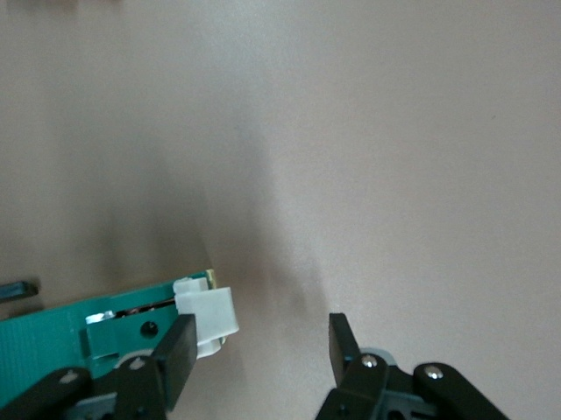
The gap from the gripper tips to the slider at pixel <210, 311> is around 3 cm.
